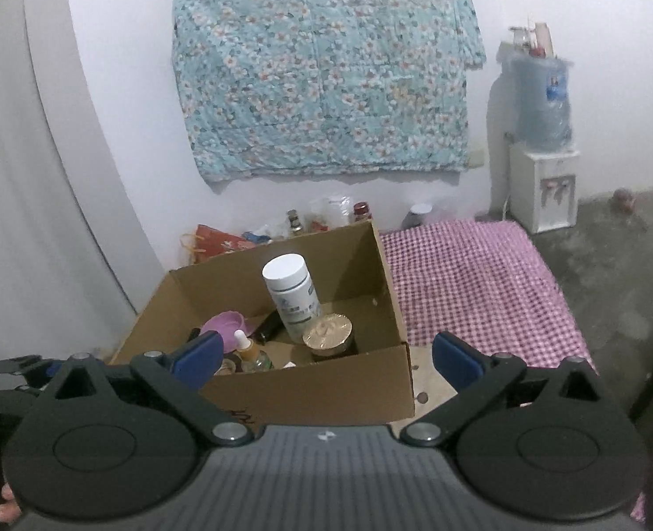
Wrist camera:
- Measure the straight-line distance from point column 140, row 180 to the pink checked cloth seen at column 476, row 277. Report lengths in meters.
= 1.086
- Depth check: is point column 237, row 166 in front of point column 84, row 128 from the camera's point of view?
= no
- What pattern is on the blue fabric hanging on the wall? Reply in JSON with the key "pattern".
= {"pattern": "floral"}
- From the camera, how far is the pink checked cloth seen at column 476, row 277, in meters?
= 0.411
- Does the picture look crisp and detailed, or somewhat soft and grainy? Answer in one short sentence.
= The picture looks somewhat soft and grainy.
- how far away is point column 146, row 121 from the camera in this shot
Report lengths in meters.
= 1.035
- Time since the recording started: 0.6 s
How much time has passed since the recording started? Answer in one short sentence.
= 0.6 seconds have passed since the recording started.
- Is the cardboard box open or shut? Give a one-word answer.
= Open
